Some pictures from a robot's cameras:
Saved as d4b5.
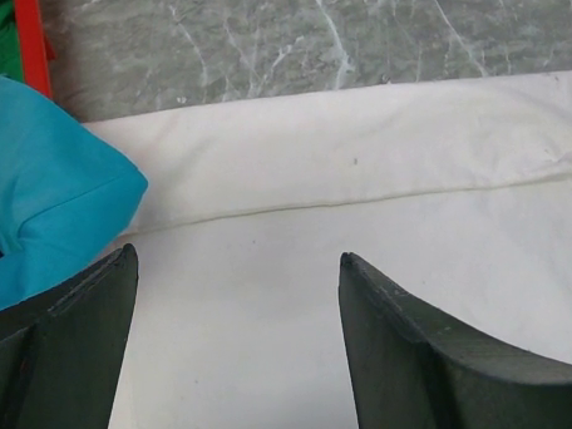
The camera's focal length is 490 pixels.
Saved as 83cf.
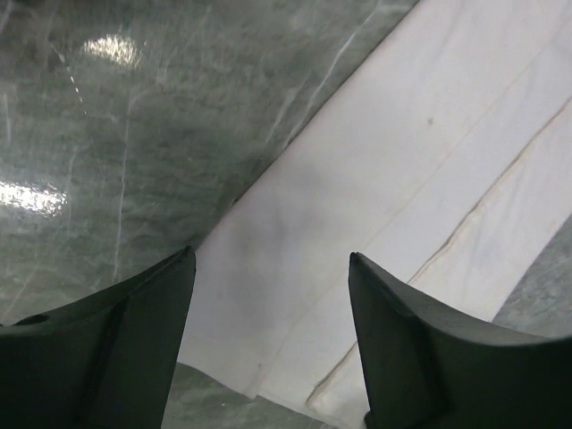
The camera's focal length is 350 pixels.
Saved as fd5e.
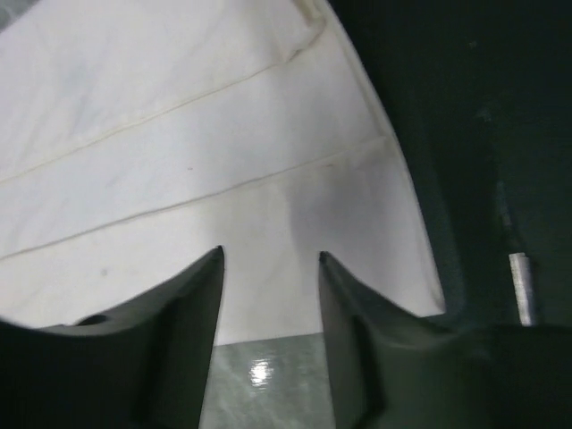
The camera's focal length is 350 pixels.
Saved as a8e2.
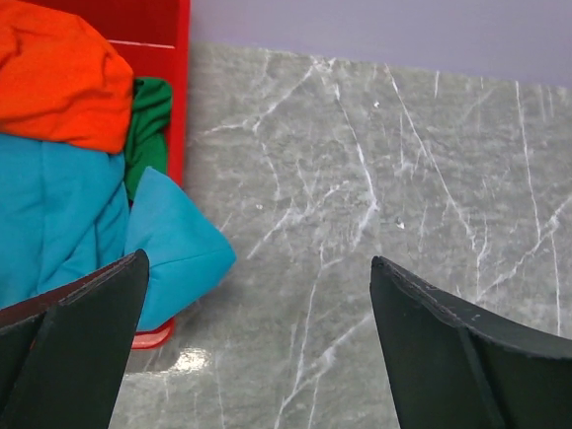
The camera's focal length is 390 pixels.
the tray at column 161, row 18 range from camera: 49.9 cm
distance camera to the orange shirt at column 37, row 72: 38.3 cm
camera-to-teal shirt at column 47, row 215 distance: 35.5 cm
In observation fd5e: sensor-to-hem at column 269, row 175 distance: 21.0 cm
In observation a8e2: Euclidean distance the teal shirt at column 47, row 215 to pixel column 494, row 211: 53.0 cm
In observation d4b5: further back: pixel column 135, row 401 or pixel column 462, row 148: pixel column 462, row 148
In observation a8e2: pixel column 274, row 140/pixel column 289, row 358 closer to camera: pixel column 289, row 358
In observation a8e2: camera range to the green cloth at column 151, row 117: 43.5 cm
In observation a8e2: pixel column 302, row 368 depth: 37.7 cm
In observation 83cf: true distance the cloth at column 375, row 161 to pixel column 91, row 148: 16.8 cm
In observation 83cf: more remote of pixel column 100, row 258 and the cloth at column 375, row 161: the cloth at column 375, row 161
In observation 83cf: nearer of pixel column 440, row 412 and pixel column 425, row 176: pixel column 440, row 412
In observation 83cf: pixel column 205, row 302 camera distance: 21.2 cm
